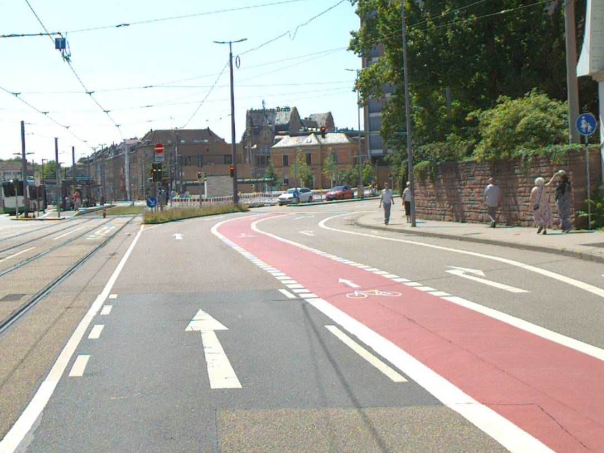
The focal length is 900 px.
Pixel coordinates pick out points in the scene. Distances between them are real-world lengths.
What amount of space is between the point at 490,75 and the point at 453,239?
14.3 meters

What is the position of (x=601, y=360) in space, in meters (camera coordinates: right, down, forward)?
(2.60, 1.10, 8.07)

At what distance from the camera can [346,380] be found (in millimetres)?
7347

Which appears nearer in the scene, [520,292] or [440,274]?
[520,292]

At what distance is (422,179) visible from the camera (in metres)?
41.9

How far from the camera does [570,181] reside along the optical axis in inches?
1022

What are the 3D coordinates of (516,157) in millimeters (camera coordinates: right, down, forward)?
(7193, -2244, 30787)

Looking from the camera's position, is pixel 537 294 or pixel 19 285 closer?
pixel 537 294

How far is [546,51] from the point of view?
35299 mm

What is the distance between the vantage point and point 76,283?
15.7m

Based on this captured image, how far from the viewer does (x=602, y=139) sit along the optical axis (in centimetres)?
2680

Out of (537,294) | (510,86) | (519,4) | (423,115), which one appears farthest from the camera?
(423,115)

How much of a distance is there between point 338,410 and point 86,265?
48.3 ft

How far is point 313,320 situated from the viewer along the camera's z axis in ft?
35.0

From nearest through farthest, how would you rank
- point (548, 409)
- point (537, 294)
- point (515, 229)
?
point (548, 409)
point (537, 294)
point (515, 229)

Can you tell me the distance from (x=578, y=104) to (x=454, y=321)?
22060 millimetres

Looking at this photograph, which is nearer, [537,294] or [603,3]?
[537,294]

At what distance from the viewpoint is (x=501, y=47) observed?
39543 mm

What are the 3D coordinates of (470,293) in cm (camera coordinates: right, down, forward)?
(243, 91, 1323)

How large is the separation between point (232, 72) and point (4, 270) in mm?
48537

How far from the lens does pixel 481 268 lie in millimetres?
17043

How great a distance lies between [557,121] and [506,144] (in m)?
1.82

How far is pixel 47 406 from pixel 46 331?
3.68 m
